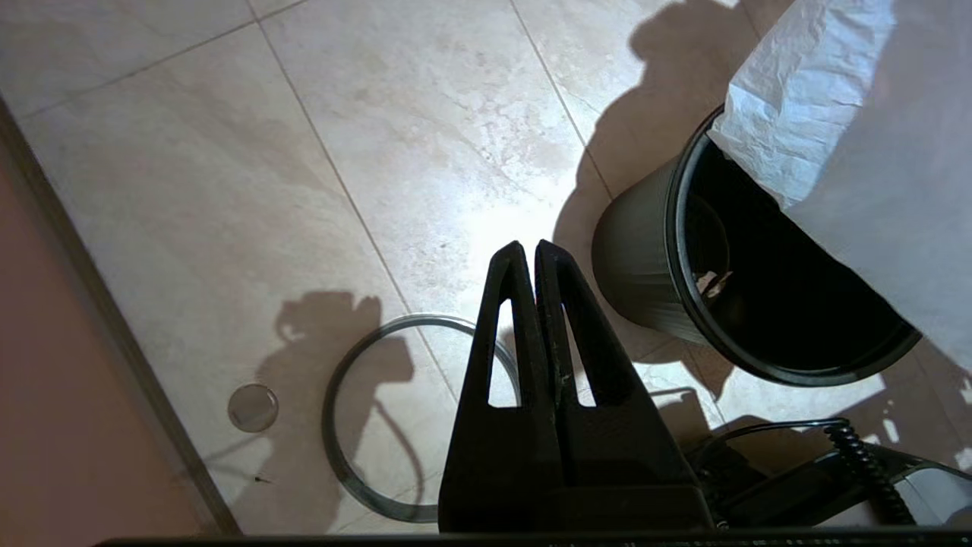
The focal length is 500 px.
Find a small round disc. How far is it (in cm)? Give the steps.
Location: (252, 407)
Opposite edges: (227, 408), (279, 408)
Size in pixels = 279 − 227 = 52 px
Physical size ≈ 6.1 cm
Distance from the camera = focal length × physical size / size in pixels = 500 × 6.1 / 52 = 58.7 cm
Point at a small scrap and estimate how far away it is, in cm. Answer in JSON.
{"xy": [711, 280], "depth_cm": 64.8}
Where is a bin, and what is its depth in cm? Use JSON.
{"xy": [638, 257], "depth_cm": 49.0}
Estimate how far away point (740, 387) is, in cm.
68.3
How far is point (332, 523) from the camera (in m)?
0.62
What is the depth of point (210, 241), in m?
0.61
